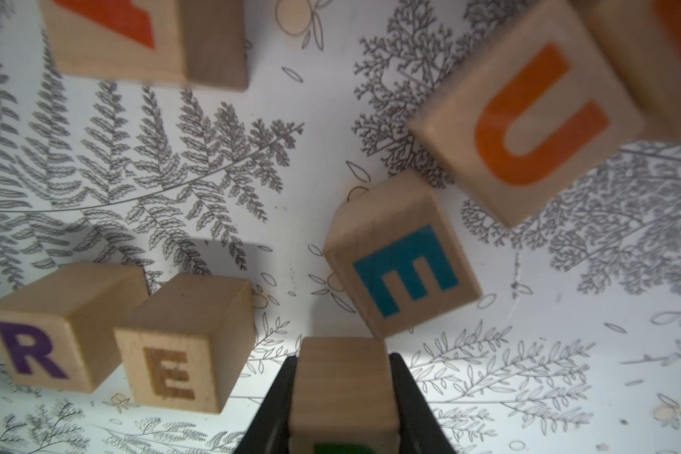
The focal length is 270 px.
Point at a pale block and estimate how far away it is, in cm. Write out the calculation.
Pixel: (392, 251)
Edge pixels: (342, 283), (452, 229)
Size in the image = sqrt((452 - 342)^2 + (283 - 229)^2) = 123 px
Physical size: about 2.8 cm
Depth = focal length * physical size / size in the image = 270 * 2.8 / 123 = 6.1 cm
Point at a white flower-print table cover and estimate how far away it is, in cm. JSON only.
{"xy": [167, 180], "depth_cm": 9.3}
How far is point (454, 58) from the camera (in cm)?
7.4
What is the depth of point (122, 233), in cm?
10.2
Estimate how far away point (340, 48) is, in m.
0.08
